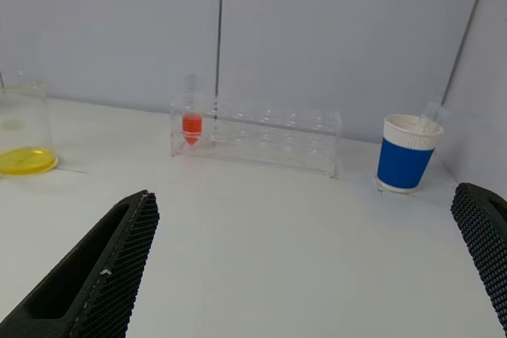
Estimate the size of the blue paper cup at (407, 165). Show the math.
Real span ≈ 11.1 cm
Edges: (404, 193), (415, 116)
Span in pixels = √((415 − 404)² + (193 − 116)²) = 78 px
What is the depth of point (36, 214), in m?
0.398
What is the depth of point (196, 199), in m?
0.461
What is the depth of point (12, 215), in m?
0.393
